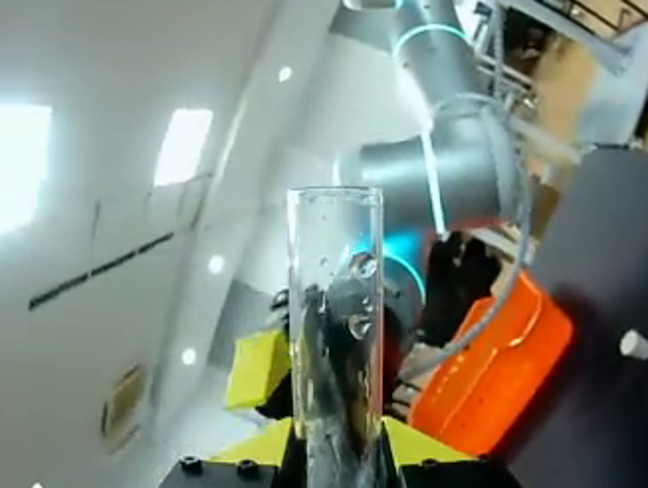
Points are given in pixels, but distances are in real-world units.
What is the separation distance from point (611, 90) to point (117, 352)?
4.216 metres

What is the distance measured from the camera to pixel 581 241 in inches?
20.17

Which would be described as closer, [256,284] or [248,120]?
[248,120]

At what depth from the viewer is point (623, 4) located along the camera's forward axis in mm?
2098

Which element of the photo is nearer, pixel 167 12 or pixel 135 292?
pixel 167 12

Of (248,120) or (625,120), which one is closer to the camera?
(625,120)

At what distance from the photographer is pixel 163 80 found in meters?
2.534

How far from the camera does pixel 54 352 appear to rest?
2.424 metres

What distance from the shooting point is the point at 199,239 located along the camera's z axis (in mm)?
4120

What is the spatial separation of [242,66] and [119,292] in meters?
2.233

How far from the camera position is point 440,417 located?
0.615 meters

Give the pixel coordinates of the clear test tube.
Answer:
(337,362)

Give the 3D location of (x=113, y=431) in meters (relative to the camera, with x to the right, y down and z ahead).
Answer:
(-2.250, 1.958, 3.757)

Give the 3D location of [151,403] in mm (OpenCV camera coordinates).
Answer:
(-2114, 1920, 4568)

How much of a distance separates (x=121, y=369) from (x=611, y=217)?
409.1cm

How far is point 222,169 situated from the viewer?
3966 millimetres

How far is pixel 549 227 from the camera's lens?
64.6 cm

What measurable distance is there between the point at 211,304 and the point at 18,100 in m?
4.217
